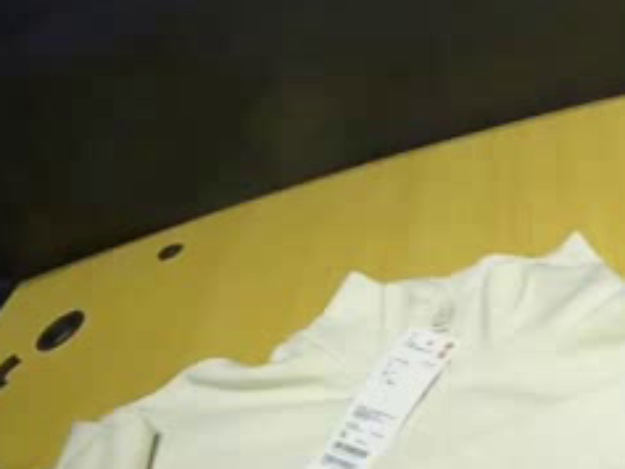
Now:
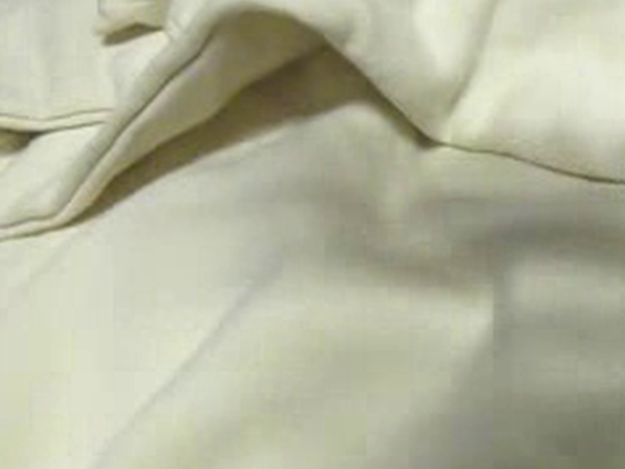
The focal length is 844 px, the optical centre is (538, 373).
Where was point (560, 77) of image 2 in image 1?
out of view
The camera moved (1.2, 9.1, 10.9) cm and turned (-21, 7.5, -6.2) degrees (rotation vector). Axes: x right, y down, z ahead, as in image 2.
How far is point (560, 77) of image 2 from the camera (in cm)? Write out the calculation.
In image 1: out of view, so can't triangulate
Estimated depth ≈ 20.6 cm
